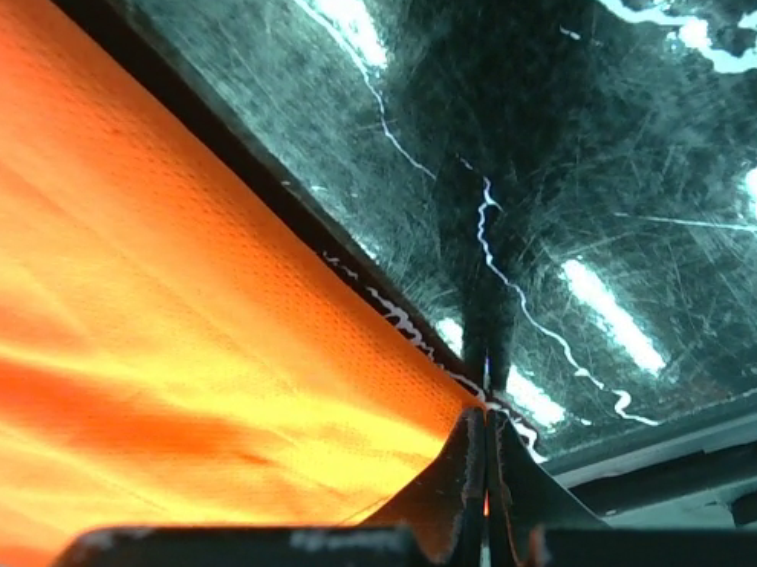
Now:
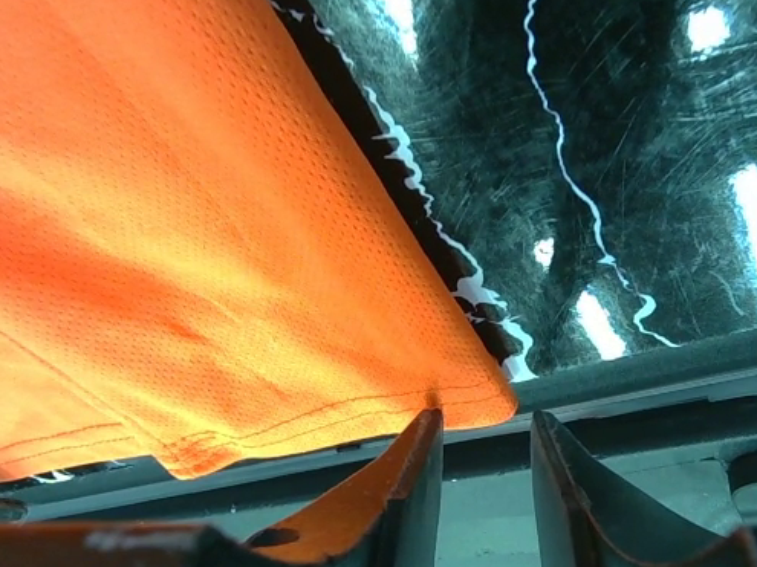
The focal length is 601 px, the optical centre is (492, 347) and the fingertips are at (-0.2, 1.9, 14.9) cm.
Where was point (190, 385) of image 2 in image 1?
[266, 501]
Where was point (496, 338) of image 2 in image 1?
[506, 435]
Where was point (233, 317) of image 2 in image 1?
[293, 441]
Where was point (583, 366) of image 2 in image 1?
[584, 446]
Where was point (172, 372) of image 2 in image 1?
[250, 493]
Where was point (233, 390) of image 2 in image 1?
[301, 499]
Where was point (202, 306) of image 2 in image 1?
[267, 437]
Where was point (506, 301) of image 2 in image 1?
[508, 409]
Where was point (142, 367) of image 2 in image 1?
[226, 494]
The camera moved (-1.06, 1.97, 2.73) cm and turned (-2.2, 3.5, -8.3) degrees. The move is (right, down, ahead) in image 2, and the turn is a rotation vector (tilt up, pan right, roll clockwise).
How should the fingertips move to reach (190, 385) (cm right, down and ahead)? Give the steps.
Same point in image 1: (266, 501)
Lens distortion: small
Corrected for the turn = (266, 501) rotated by (2.2, -3.5, 8.3) degrees = (206, 443)
Parallax in y = 443 - 385 = 58 px
Pixels from centre = 443 - 347 = 96 px
Depth = (focal length × move down - pixels from centre × move ahead) / parallax = (601 × 1.97 - 96 × 2.73) / 58 = (1183.97 - 262.08) / 58 = 921.89 / 58 = 15.9 cm
Right of the camera = (x - centre x) × depth / focal length = (190 - 492) × 15.9 / 601 = -8.0 cm
Down from the camera = (y - centre y) × depth / focal length = (385 - 347) × 15.9 / 601 = 1.0 cm
Offset = (right, down, depth) - fingertips = (-8.0, 1.0, 15.9) - (-0.2, 1.9, 14.9) = (-7.8, -0.9, 1.0) cm
Between the fingers? no
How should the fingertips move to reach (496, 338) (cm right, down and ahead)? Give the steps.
Same point in image 1: (506, 435)
Lens distortion: small
Corrected for the turn = (506, 435) rotated by (2.2, -3.5, 8.3) degrees = (458, 410)
Parallax in y = 410 - 338 = 72 px
Pixels from centre = 410 - 347 = 63 px
Depth = (focal length × move down - pixels from centre × move ahead) / parallax = (601 × 1.97 - 63 × 2.73) / 72 = (1183.97 - 171.99) / 72 = 1011.98 / 72 = 14.1 cm
Right of the camera = (x - centre x) × depth / focal length = (496 - 492) × 14.1 / 601 = 0.1 cm
Down from the camera = (y - centre y) × depth / focal length = (338 - 347) × 14.1 / 601 = -0.2 cm
Offset = (right, down, depth) - fingertips = (0.1, -0.2, 14.1) - (-0.2, 1.9, 14.9) = (0.3, -2.1, -0.8) cm
Between the fingers? no
